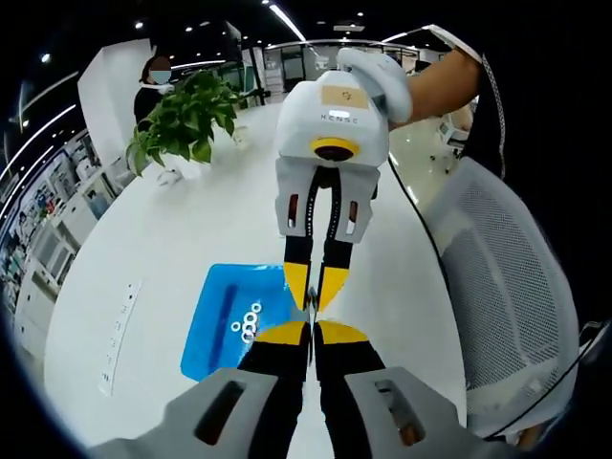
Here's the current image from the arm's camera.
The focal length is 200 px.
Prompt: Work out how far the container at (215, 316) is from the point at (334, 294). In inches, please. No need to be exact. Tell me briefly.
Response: roughly 8 in

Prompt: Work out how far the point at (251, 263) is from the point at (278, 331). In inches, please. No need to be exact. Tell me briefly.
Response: roughly 10 in

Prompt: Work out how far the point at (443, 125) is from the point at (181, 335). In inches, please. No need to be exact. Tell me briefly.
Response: roughly 101 in

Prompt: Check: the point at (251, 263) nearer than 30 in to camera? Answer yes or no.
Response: Yes.

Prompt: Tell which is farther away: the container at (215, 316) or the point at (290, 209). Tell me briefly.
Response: I think the container at (215, 316).

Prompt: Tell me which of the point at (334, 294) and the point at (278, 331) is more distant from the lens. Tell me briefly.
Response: The point at (334, 294).

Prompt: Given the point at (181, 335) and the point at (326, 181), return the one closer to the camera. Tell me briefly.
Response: The point at (326, 181) is closest.

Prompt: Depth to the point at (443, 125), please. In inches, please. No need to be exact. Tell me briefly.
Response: Maybe 65 in.

